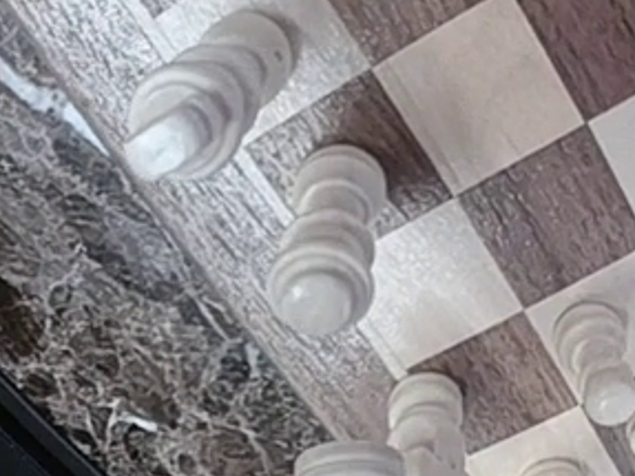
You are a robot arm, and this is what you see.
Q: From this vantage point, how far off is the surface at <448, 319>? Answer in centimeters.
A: 16.0 centimeters
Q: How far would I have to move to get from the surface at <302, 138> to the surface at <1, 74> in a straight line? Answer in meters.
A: 0.081 meters
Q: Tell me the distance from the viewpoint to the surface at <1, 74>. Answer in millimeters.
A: 172 millimeters
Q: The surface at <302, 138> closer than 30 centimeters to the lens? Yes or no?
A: yes
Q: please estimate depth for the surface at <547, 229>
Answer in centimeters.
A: 14.9 centimeters
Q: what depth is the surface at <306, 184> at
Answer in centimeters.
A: 13.9 centimeters
